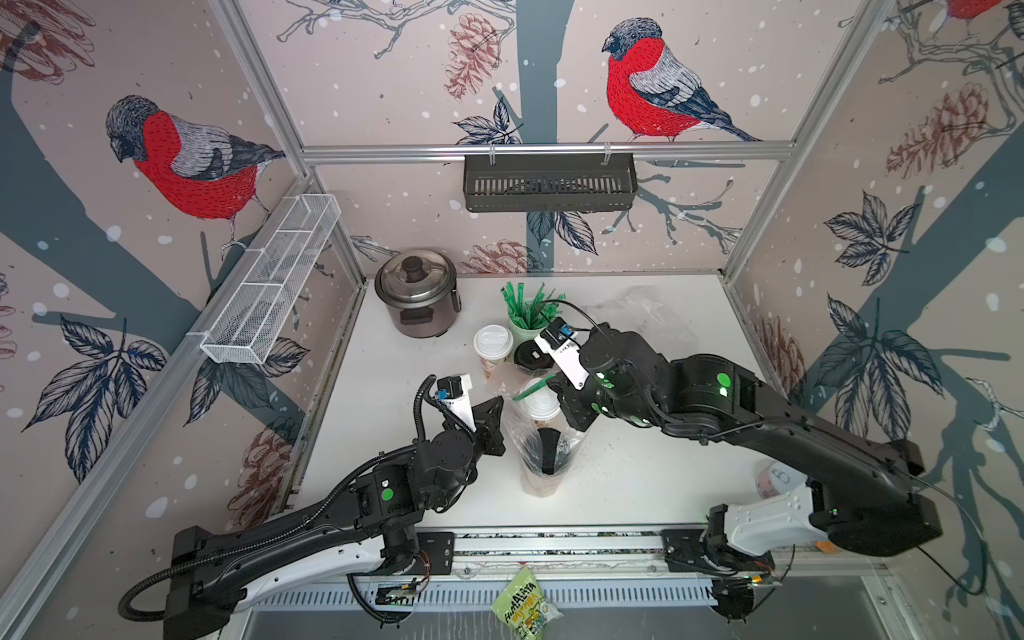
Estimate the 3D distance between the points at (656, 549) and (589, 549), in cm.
13.2
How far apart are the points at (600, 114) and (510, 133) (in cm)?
21.8
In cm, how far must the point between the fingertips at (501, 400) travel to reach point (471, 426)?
9.9
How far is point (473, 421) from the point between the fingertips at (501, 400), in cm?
10.7
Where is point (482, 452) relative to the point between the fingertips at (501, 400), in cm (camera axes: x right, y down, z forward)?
-2.4, 6.0, -9.5
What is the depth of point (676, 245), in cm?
120.1
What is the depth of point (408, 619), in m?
0.69
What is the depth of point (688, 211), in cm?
111.2
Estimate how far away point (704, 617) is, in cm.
69.3
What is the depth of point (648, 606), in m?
0.70
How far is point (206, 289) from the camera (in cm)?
70.9
